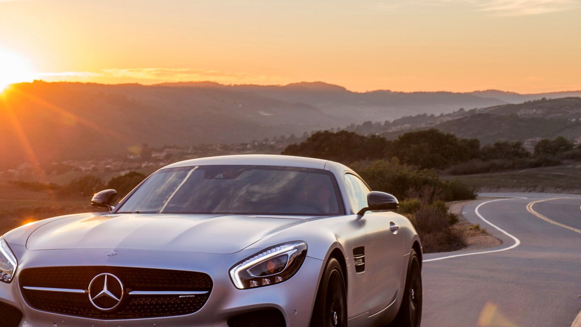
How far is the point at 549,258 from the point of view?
23567 mm

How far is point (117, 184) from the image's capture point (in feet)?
225

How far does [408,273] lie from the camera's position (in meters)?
8.20

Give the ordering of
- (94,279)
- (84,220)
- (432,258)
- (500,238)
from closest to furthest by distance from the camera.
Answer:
(94,279) < (84,220) < (432,258) < (500,238)

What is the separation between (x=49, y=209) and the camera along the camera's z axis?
2683 inches

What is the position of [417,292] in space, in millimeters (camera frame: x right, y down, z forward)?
(1168, 1190, 8527)

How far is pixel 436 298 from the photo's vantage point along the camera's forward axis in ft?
39.9

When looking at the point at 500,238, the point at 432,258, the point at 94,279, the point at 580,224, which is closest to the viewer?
the point at 94,279

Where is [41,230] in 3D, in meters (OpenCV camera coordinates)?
(-1.65, 0.45, 6.03)

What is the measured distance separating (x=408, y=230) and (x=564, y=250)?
77.4 ft

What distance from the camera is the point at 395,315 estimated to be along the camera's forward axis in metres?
7.86

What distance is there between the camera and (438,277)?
1543 cm

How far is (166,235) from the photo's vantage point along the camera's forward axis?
223 inches

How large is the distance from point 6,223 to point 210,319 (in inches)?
2017

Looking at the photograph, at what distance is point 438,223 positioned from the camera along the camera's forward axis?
128ft

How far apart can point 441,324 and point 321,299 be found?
417 centimetres

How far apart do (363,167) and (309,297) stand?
164 ft

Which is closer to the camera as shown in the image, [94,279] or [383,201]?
[94,279]

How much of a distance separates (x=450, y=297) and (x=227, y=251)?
741 centimetres

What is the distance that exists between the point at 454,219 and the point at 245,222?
3856cm

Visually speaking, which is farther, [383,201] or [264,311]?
[383,201]

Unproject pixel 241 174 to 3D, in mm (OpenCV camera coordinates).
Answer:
(-379, 85, 7131)

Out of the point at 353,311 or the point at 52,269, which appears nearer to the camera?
the point at 52,269
